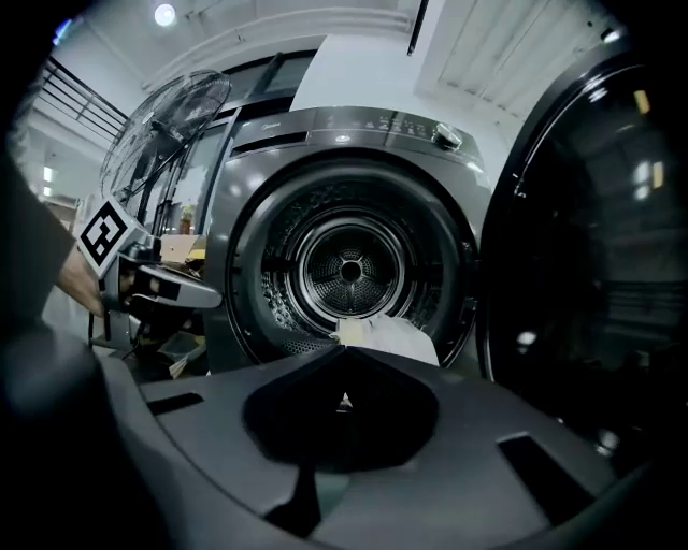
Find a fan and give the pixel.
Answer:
[172,114]

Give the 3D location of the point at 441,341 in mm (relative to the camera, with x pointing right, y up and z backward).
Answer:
(181, -137, -274)

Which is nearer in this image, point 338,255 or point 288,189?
point 288,189

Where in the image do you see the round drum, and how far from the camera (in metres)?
[349, 270], 0.755 metres

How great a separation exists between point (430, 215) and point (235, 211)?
1.220ft

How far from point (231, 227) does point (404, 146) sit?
0.364 metres

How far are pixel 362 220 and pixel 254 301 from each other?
1.960 ft

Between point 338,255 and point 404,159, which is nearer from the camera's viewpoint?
point 404,159

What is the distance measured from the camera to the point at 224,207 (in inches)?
10.50

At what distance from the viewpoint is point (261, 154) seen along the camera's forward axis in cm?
26.7

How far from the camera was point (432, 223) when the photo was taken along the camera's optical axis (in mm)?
291

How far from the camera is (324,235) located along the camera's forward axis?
75.2 centimetres

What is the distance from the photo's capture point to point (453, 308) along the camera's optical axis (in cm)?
27.4

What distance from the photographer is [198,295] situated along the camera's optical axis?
0.146 m

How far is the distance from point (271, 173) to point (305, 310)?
576mm

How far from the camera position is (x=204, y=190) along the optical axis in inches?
52.83

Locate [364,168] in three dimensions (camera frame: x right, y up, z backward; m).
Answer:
(0.033, 0.193, -0.276)

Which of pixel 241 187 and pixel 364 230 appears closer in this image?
pixel 241 187

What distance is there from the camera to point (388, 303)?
0.713 metres
